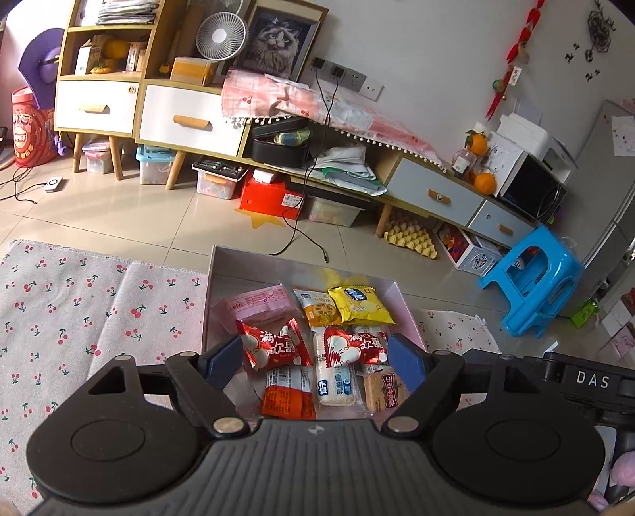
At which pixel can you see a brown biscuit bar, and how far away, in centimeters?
(386, 393), 25.9 centimeters

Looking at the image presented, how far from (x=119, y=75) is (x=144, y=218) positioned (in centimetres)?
50.8

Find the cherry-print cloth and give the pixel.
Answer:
[79, 310]

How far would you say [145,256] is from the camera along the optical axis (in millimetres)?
729

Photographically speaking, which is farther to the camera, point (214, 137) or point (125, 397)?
point (214, 137)

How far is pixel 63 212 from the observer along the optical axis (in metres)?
0.695

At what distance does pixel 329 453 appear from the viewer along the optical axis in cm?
5.2

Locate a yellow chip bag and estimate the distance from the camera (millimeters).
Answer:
[359, 306], 335 millimeters

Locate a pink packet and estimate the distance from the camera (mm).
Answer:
(258,308), 291 mm

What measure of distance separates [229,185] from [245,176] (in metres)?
0.069

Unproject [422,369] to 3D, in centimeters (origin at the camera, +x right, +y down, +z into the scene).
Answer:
(4.0, 3.7, 10.0)

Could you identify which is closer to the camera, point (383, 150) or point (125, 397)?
point (125, 397)

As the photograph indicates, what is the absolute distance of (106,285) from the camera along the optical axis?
0.267 m

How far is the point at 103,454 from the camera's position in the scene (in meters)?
0.041

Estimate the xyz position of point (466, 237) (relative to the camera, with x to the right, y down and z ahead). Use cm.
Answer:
(73.5, -15.3, 128.8)

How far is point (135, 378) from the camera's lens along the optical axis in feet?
0.244

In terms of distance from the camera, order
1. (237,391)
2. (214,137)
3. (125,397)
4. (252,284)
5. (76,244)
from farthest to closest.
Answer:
(214,137) > (76,244) > (252,284) > (237,391) > (125,397)

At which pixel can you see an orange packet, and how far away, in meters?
(289,399), 0.242 meters

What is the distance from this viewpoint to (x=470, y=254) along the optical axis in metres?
1.280

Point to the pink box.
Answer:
(210, 286)

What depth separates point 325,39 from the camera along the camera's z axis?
86.9cm

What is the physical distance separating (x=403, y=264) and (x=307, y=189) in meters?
0.491

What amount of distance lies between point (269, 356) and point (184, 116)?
2.786 feet
